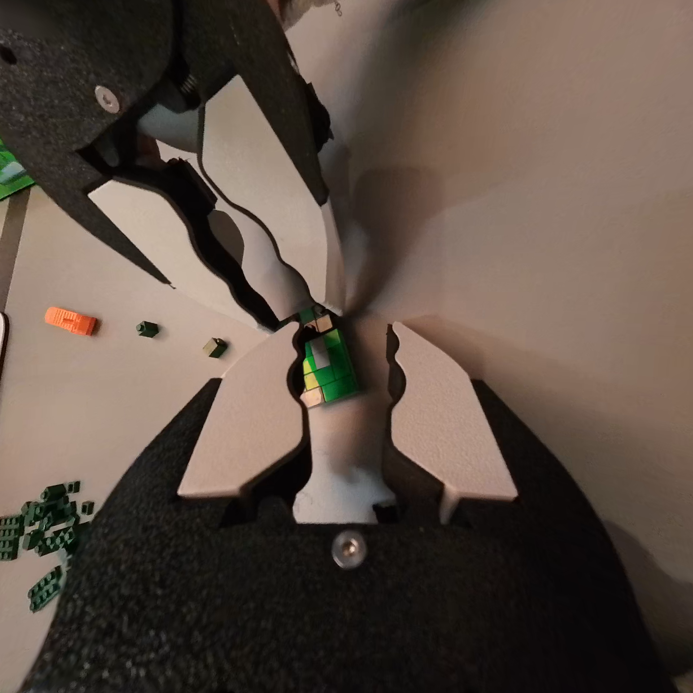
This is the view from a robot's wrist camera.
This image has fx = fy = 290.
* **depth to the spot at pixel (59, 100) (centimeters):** 8.2
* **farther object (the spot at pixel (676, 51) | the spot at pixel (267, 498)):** spot at pixel (676, 51)
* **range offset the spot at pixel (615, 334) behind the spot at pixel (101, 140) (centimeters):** 2.3
